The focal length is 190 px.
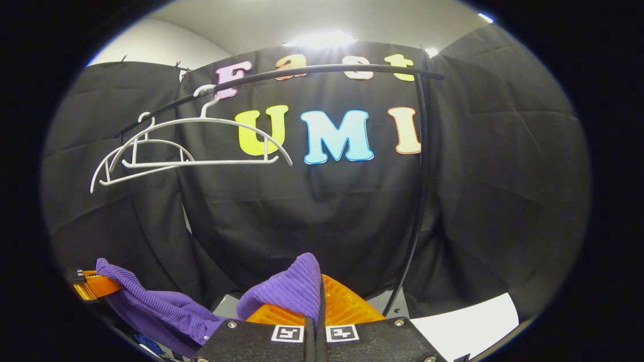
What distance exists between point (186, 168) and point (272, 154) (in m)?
0.589

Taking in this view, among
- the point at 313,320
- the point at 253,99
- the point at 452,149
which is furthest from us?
the point at 253,99

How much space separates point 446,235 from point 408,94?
0.922 m

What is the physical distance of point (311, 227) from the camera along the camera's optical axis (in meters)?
0.921

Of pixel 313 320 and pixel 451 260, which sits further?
pixel 451 260

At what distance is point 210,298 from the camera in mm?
850

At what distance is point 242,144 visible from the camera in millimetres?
918

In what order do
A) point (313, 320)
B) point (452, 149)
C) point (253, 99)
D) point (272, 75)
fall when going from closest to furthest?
point (313, 320), point (272, 75), point (452, 149), point (253, 99)

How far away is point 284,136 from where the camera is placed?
0.915 meters

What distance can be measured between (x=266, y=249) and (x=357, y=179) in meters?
0.667

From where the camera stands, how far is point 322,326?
0.062 m

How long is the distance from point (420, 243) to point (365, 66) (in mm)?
1115

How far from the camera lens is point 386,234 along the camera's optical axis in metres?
0.938

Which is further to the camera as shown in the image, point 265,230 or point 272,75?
point 265,230

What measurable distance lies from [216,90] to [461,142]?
0.982m

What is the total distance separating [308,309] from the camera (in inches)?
3.06

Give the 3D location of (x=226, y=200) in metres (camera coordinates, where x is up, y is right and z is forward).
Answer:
(-0.116, -0.538, 0.921)

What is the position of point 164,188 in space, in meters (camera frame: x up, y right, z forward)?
(-0.032, -0.993, 0.849)

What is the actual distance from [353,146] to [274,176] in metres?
0.436

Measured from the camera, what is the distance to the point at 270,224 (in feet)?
3.032

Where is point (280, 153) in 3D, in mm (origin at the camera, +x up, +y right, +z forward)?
(159, -208, 907)

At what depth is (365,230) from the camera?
0.921 meters
